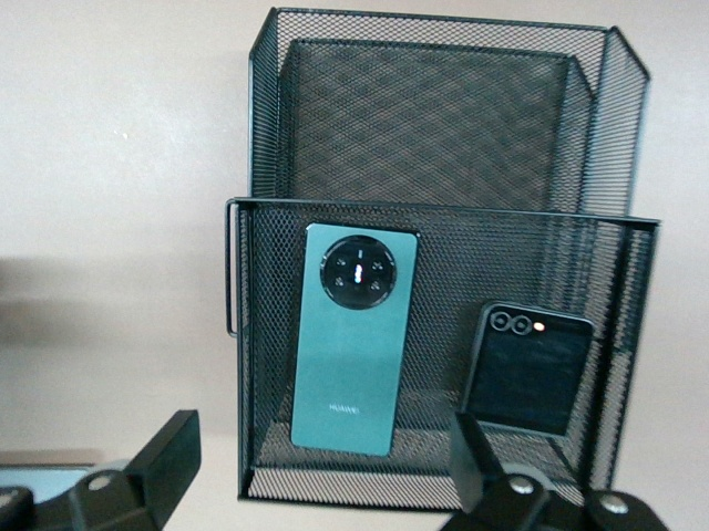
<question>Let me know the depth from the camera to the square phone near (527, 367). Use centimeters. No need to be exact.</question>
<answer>~27 cm.</answer>
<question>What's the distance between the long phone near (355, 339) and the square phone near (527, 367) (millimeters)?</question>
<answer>~113 mm.</answer>
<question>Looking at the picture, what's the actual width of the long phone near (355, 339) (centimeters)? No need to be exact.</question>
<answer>~7 cm.</answer>
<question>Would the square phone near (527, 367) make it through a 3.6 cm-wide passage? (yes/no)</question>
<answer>No.</answer>
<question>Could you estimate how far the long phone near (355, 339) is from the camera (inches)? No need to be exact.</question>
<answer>~11 in.</answer>
